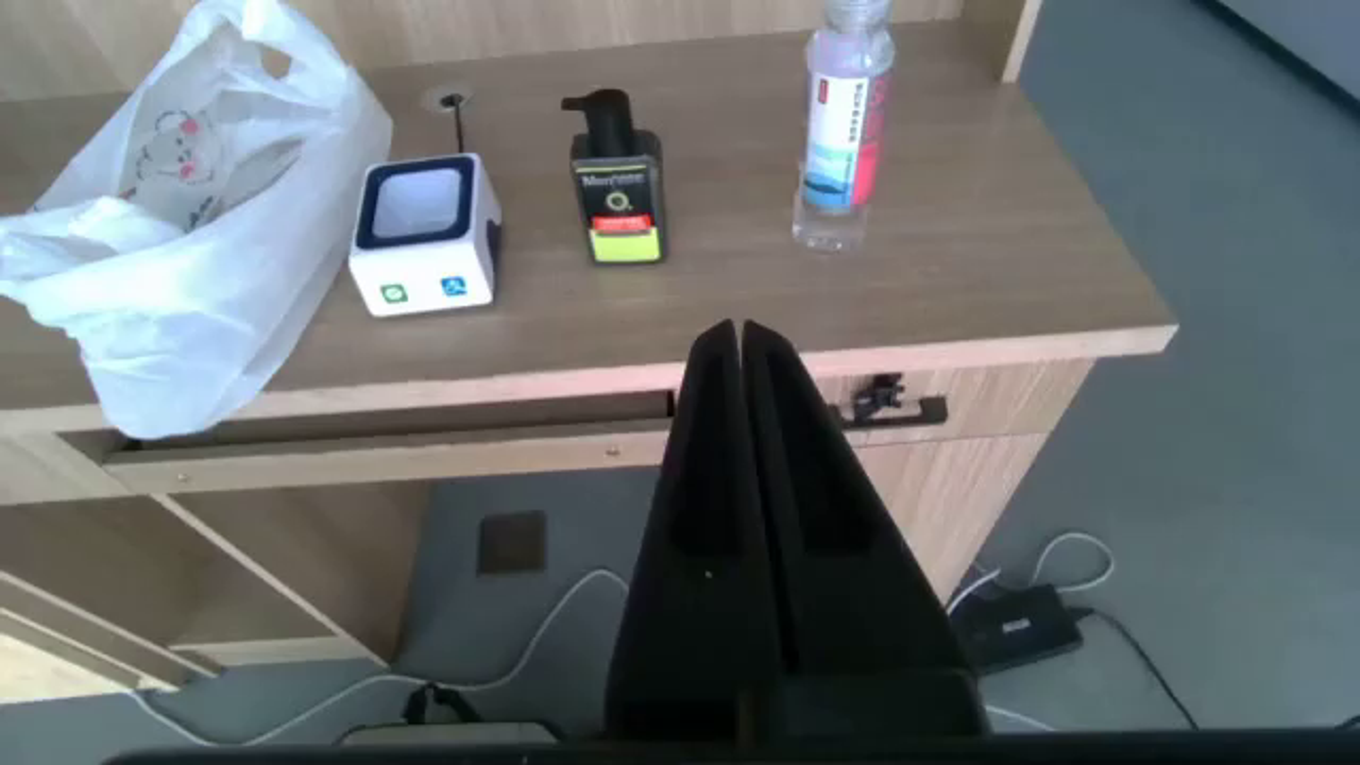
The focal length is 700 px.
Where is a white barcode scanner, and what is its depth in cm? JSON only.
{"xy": [426, 234], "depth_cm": 50.9}
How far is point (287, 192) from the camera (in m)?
0.505
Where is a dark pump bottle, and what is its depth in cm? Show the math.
Location: (617, 181)
Edge pixels: (574, 183), (661, 171)
Span in pixels = √((661 - 574)² + (183 - 171)²) = 88 px
Physical span ≈ 6.3 cm
Distance from the camera = focal length × physical span / span in pixels = 700 × 6.3 / 88 = 50.1 cm
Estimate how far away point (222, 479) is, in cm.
64.4
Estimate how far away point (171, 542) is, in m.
1.015
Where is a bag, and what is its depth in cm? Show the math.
Location: (183, 202)
Edge pixels: (105, 126), (311, 315)
Span in pixels = √((311 - 105)² + (315 - 126)²) = 280 px
Physical span ≈ 22.6 cm
Distance from the camera = focal length × physical span / span in pixels = 700 × 22.6 / 280 = 56.5 cm
